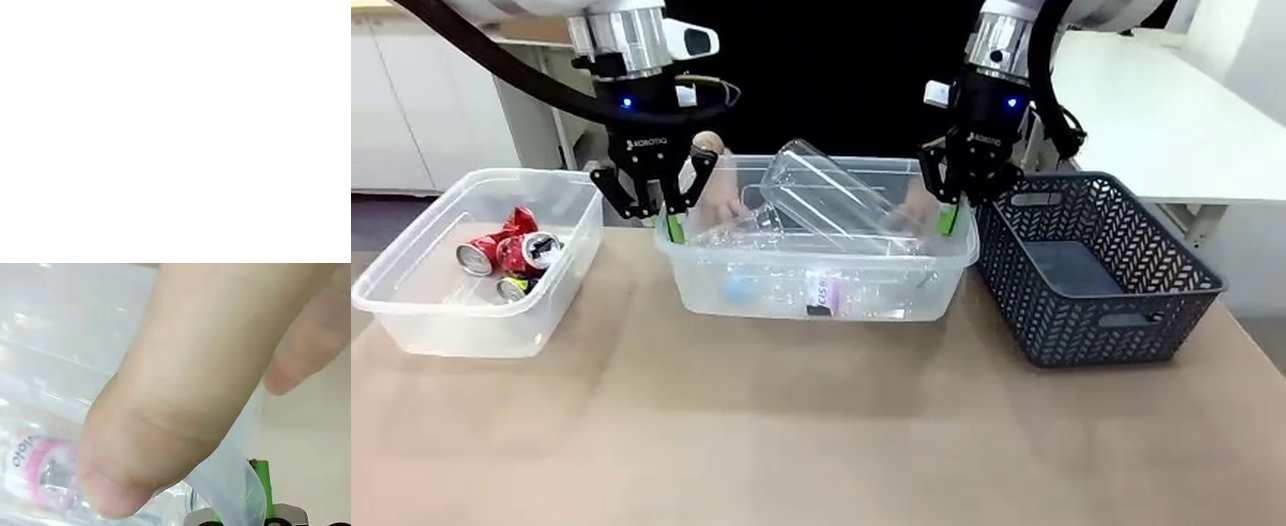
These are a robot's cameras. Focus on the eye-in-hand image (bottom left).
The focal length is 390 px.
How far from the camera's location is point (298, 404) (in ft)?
1.082

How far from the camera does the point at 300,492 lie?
15.72 inches

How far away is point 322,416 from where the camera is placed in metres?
0.327

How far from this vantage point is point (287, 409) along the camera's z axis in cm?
33.7

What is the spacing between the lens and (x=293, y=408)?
33.5 centimetres

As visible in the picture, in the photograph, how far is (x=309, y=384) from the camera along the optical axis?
1.025 ft

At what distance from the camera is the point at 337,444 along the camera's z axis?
1.118 feet

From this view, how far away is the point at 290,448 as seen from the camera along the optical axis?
0.364 meters

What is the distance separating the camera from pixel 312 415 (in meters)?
0.331
